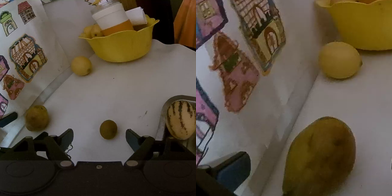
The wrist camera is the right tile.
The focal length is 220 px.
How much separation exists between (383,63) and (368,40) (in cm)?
4.5

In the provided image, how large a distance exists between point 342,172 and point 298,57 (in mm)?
173

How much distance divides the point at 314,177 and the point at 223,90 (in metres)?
0.089

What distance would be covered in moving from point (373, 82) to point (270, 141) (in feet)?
0.533

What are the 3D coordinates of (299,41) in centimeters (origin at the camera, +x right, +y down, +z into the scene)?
(0.7, -7.6, 29.3)

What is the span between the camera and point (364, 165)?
0.585ft

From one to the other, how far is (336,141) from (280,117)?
0.086 meters

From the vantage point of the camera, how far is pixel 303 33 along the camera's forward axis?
12.28 inches

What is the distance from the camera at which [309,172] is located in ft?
0.487

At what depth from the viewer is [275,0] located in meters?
0.243

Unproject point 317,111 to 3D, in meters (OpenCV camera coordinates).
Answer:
(0.028, 0.017, 0.269)

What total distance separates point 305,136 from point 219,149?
6.4 centimetres

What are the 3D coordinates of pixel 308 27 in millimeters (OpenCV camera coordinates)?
(20, -110, 332)

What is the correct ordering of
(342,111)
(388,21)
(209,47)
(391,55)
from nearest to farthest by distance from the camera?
(209,47) < (342,111) < (388,21) < (391,55)

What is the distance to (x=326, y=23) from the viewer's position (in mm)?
406

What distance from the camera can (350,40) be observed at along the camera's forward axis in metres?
0.352

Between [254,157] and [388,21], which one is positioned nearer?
[254,157]

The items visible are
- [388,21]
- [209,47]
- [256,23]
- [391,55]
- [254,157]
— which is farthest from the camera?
[391,55]

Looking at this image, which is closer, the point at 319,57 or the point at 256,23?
the point at 256,23

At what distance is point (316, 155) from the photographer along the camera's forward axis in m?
0.150

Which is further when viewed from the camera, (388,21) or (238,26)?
(388,21)

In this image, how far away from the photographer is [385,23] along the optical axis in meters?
0.289

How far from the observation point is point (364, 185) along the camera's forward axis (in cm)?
16.2
